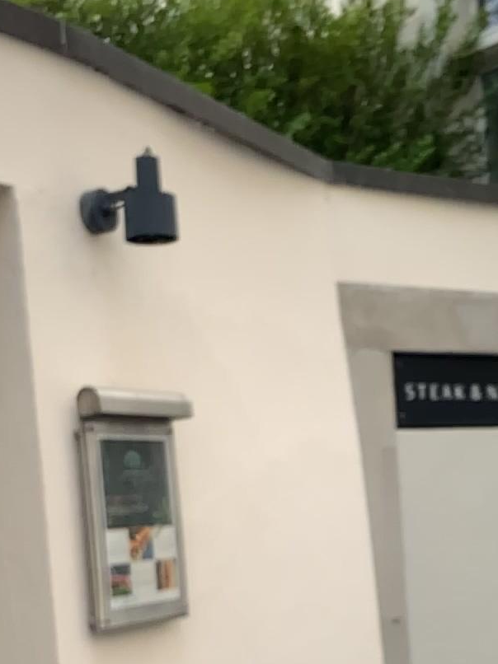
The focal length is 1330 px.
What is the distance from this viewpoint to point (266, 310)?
4.28 metres

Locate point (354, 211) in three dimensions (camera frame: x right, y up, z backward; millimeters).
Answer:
(372, 422, -4795)

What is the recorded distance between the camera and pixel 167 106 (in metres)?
3.93

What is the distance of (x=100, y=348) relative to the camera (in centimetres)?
336

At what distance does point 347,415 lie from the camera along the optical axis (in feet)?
15.4

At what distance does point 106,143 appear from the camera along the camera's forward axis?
3.55m

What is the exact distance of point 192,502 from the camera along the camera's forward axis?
12.1ft

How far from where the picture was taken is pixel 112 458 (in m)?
3.29

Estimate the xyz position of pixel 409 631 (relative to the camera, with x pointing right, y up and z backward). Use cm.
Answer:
(59, -110, -479)

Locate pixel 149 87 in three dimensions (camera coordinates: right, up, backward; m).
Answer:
(-0.27, 0.67, -3.86)

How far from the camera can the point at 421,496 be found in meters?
4.92

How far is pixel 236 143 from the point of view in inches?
167
